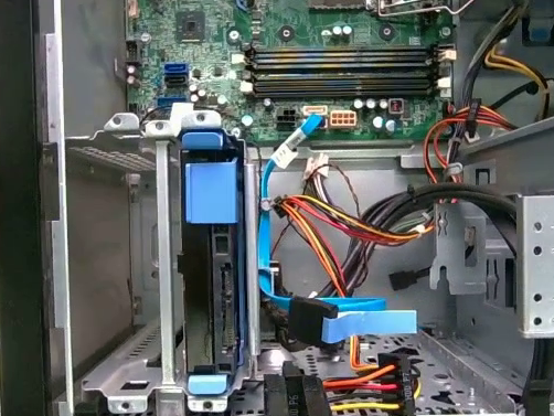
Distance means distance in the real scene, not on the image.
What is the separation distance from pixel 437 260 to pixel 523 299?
0.337 feet

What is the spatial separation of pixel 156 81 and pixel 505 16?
0.853 feet

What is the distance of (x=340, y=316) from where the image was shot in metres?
0.135

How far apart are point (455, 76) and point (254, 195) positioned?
0.717 ft

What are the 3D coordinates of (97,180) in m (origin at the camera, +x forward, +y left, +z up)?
(0.276, 0.114, 0.017)

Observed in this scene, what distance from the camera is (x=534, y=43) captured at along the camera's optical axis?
0.343 m

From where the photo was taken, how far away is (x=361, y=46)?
0.328 metres

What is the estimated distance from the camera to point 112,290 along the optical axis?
287mm

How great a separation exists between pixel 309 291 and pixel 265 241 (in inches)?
3.69

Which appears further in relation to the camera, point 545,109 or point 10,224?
point 545,109

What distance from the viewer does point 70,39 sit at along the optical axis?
24.6 centimetres

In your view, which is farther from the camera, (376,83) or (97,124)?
(376,83)

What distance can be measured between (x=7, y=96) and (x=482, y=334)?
11.94 inches

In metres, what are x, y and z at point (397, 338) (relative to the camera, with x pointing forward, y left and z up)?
(0.329, -0.092, -0.099)

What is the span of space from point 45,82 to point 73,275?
0.104 m

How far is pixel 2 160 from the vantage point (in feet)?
0.563

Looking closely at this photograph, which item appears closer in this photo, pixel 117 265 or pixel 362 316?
pixel 362 316

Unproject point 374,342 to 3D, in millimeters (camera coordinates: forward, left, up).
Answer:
(318, -72, -99)

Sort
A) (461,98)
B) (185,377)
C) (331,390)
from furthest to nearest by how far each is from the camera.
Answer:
(461,98)
(185,377)
(331,390)

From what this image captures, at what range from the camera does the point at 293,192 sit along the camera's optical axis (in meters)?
0.338

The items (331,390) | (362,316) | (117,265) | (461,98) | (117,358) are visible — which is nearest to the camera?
(362,316)

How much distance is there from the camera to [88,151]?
230 millimetres

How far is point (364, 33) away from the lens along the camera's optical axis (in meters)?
0.332
